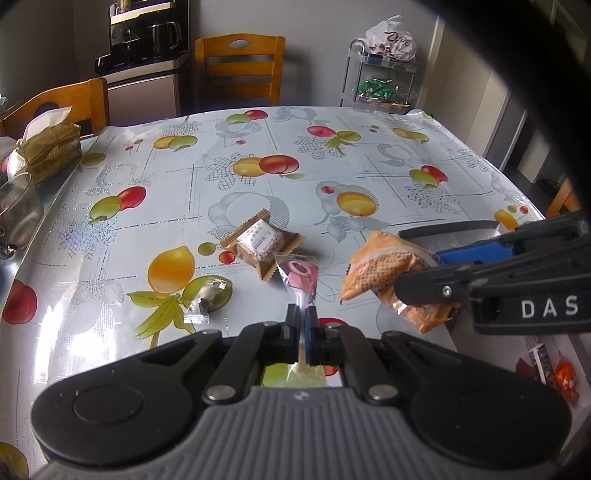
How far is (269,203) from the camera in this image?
34.6 cm

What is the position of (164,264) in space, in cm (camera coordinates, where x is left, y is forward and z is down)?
(14.5, 26.6, 1.9)

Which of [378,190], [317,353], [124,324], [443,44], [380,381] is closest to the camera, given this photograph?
[380,381]

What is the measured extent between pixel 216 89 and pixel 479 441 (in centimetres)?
143.4

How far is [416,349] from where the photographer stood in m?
0.083

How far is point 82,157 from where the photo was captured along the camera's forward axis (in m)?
0.389

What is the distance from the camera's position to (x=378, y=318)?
0.247 meters

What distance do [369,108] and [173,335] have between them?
57.10 inches

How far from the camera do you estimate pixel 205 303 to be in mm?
229

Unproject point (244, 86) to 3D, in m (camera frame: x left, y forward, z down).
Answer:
(0.272, 1.155, -0.778)

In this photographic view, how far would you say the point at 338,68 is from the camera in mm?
1255

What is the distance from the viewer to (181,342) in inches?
3.22

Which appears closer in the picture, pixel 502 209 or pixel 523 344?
pixel 523 344

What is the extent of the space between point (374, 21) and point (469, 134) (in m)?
1.486

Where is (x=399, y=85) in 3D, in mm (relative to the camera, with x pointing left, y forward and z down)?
(-551, 1261, -895)

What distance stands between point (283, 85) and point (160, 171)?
1.182 m

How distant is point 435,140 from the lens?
55.5 centimetres

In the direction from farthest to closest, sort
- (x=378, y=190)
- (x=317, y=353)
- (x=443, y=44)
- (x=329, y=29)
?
(x=443, y=44) > (x=329, y=29) > (x=378, y=190) > (x=317, y=353)

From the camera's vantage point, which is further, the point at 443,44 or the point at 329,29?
the point at 443,44

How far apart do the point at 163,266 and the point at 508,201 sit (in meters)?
0.565

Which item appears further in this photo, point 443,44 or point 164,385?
point 443,44

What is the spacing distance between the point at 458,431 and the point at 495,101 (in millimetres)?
2565

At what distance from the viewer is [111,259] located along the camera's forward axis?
26.0 cm
